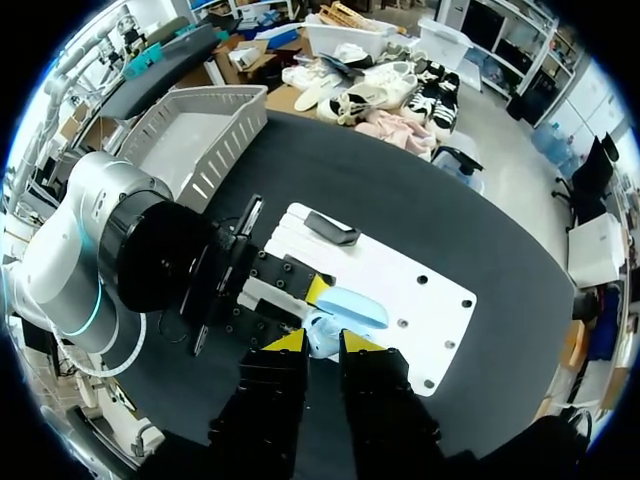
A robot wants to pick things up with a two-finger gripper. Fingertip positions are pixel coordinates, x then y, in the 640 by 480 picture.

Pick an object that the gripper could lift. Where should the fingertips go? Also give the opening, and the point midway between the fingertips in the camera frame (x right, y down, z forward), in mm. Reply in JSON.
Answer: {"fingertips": [[323, 248], [338, 220]], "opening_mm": 42, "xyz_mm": [8, -21, 263]}

